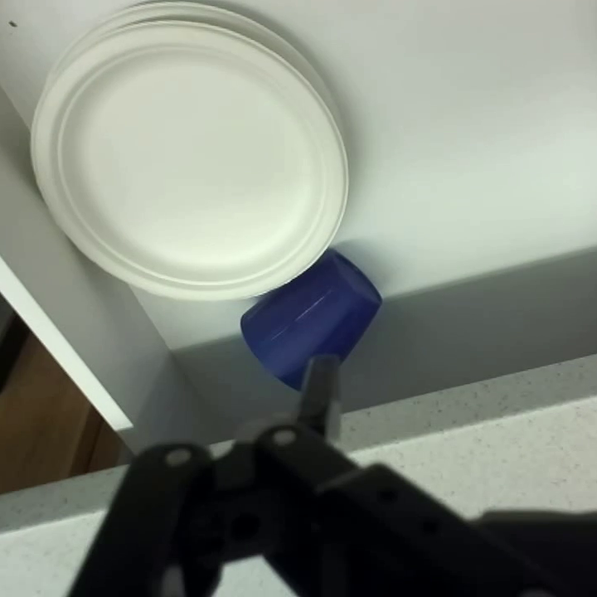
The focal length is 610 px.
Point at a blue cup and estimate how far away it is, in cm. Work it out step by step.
Location: (311, 318)
Endpoints: (258, 359), (370, 281)
Span in the image = √((370 − 258)² + (359 − 281)²) = 136 px
Physical span ≈ 9.6 cm
Depth = focal length × physical span / span in the image = 610 × 9.6 / 136 = 43.1 cm
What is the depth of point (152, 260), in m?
0.385
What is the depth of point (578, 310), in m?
0.493
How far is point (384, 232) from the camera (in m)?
0.437
